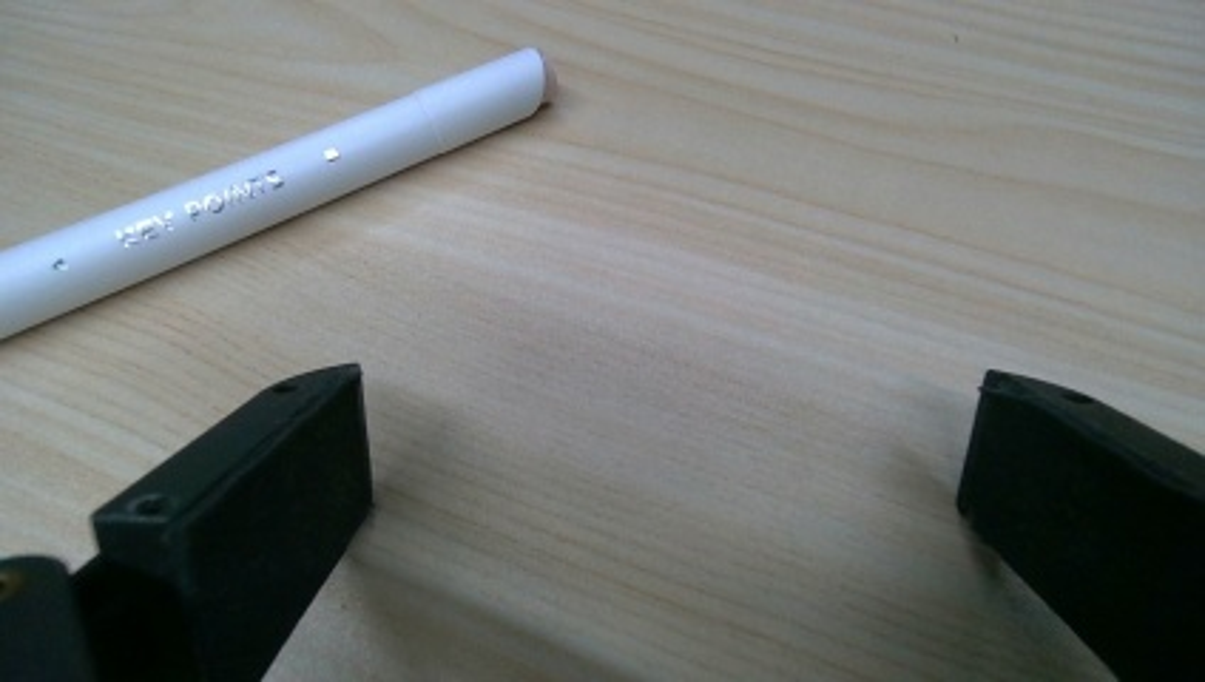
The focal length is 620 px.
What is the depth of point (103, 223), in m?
0.107
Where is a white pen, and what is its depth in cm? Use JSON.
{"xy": [115, 248], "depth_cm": 10.7}
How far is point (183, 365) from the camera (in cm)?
10.8
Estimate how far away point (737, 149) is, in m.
0.131
